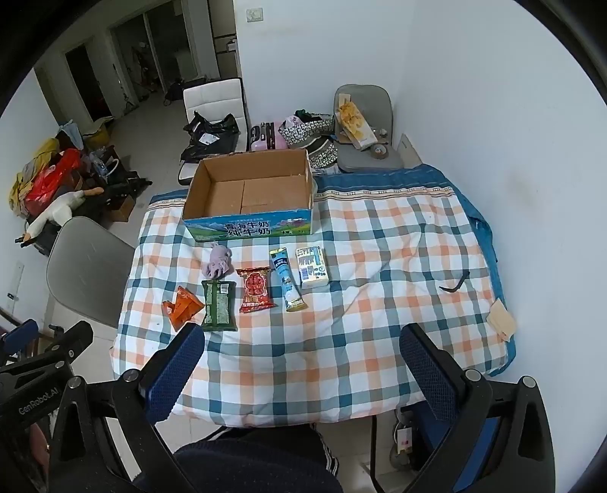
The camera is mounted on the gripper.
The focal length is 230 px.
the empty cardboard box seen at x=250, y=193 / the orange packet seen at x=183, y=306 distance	39.2 centimetres
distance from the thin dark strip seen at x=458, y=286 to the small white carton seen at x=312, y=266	42.6 centimetres
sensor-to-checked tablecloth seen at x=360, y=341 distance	49.2 centimetres
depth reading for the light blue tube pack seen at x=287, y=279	54.3 centimetres
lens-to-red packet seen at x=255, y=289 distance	52.7 centimetres
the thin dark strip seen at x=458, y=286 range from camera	55.3 centimetres
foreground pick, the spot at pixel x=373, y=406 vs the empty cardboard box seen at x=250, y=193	The spot at pixel x=373, y=406
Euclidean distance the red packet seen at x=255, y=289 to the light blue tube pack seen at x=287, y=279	7.8 centimetres
